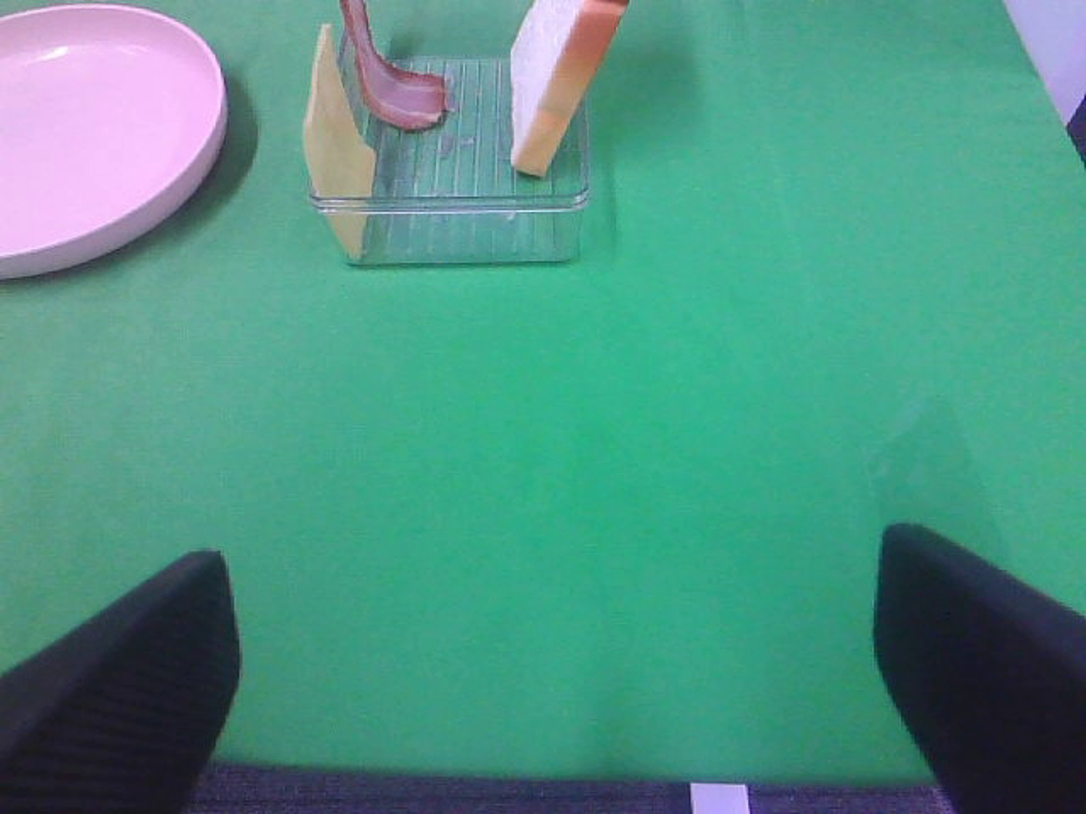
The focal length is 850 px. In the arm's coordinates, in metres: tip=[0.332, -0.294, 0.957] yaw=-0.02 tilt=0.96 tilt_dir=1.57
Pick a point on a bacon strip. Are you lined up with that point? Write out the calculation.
Bacon strip: pixel (409, 100)
Where the gripper would land if lowered straight down: (538, 810)
Error right in the image ≈ -0.075 m
Error up in the image ≈ 0.374 m
Image right, in the arm's axes = (cos(yaw), sin(yaw)) = (cos(-0.02), sin(-0.02)) = (1.000, -0.020)
Image up, in the arm's axes = (-sin(yaw), cos(yaw)) = (0.020, 1.000)
Move = error right · image right + error up · image up = -0.075 · (1.000, -0.020) + 0.374 · (0.020, 1.000) = (-0.068, 0.376) m
New position = tip + move = (0.332, -0.294) + (-0.068, 0.376) = (0.264, 0.082) m
Length of the move = √((-0.068)² + 0.376²) = 0.382 m
Lined up (within 0.02 m)? 0.382 ≥ 0.02, so no
